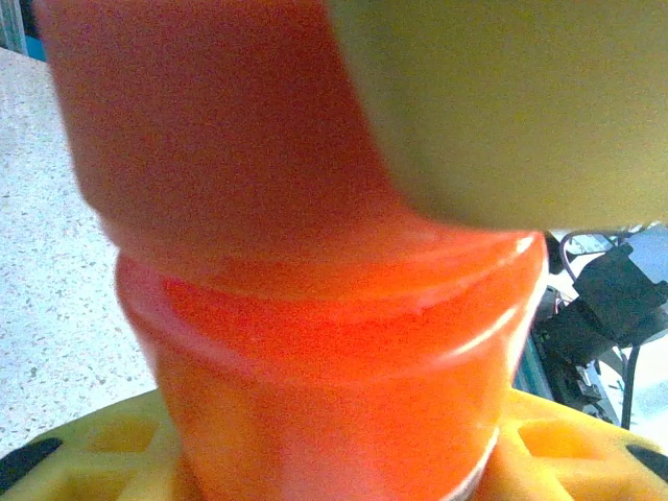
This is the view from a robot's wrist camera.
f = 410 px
d(the point at [86, 34], the point at [61, 328]) (inches) ... 13.2
dist the point at [4, 244] to the point at [548, 304] (inches) ... 22.9
farther object (the point at [540, 319] | the point at [4, 244]) ... point at [540, 319]
the point at [86, 34] distance to camera (inches) ... 1.5
viewer distance to the point at [73, 251] (inches) ... 13.9
